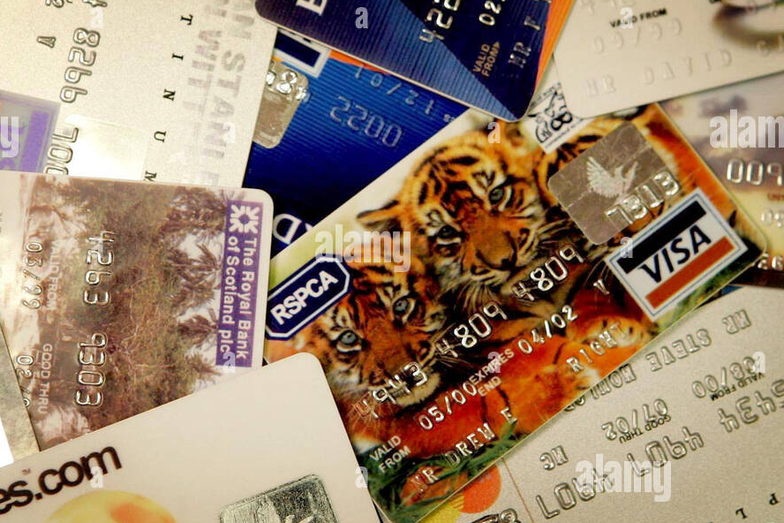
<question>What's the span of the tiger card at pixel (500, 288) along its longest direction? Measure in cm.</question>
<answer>8 centimetres</answer>
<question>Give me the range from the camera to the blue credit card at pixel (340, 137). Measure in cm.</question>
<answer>26 centimetres</answer>
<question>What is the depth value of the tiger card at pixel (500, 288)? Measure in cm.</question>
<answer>26 centimetres</answer>
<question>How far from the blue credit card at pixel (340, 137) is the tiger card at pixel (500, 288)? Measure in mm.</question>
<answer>41 millimetres</answer>
